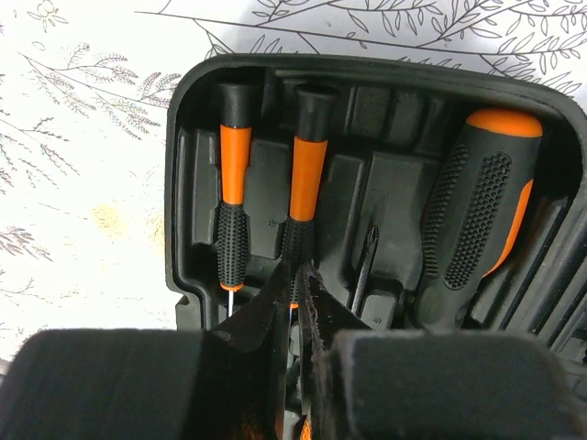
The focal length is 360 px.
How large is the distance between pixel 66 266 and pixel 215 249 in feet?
0.409

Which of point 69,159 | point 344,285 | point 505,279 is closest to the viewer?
point 505,279

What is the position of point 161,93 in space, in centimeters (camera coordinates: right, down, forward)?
(-6.0, -5.8, 15.9)

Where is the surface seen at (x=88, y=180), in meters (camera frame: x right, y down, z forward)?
(-0.111, -0.024, 0.190)

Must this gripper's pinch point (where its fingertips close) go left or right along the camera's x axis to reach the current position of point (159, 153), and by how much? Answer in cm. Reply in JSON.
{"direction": "left", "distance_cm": 6.6}

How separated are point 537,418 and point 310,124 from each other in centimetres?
10.4

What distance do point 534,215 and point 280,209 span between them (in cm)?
9.0

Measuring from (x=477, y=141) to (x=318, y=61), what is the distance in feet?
0.182

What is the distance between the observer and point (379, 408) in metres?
0.029

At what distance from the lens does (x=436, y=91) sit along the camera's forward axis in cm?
11.0

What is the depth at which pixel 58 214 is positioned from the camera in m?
0.207

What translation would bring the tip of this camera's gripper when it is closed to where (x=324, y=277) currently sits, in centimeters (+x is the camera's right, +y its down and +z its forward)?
(1.2, 0.4, 0.5)

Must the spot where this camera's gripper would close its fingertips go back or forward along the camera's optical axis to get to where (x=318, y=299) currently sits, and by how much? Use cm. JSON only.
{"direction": "back", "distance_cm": 5.0}

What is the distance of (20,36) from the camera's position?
161mm

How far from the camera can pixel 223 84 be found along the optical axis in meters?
0.121

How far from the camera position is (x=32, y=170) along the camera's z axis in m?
0.196

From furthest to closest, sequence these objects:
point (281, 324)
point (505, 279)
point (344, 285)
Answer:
point (344, 285)
point (505, 279)
point (281, 324)

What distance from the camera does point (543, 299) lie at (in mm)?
129

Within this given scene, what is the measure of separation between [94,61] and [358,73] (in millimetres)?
124

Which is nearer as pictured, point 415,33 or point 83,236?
point 415,33

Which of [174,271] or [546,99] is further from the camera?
[174,271]

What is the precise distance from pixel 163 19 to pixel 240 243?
0.097 metres

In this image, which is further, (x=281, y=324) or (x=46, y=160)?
(x=46, y=160)

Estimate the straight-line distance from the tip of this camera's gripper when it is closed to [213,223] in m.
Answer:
0.040

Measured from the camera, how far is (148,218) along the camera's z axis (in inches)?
7.61

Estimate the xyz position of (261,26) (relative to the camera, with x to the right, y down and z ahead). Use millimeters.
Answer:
(-13, -76, 137)

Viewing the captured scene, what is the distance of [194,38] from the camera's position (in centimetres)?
14.5
